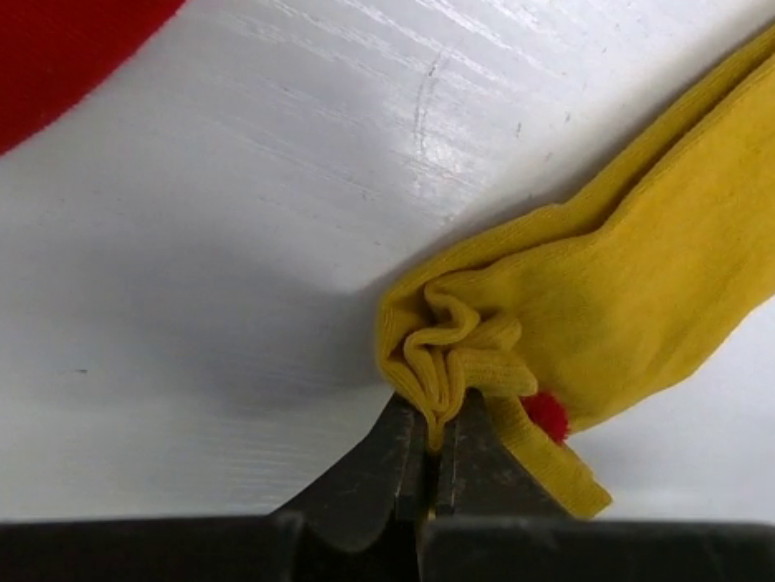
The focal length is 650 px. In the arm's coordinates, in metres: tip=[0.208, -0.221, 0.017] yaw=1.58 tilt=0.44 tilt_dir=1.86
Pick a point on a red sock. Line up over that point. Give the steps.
Red sock: pixel (43, 2)
Where the gripper would land: (423, 364)
Error right in the image ~ -0.045 m
Error up in the image ~ 0.093 m
Image right, in the arm's axes = (cos(yaw), sin(yaw)) = (cos(1.58), sin(1.58)) = (-0.009, 1.000)
Image up, in the arm's axes = (-sin(yaw), cos(yaw)) = (-1.000, -0.009)
Move = error right * image right + error up * image up = -0.045 * (-0.009, 1.000) + 0.093 * (-1.000, -0.009) = (-0.093, -0.046) m
Goal = tip + move = (0.208, -0.221) + (-0.093, -0.046) = (0.115, -0.267) m
Distance to move = sqrt((-0.093)**2 + (-0.046)**2) = 0.104 m
Lined up already (within 0.02 m)? 0.104 >= 0.02, so no
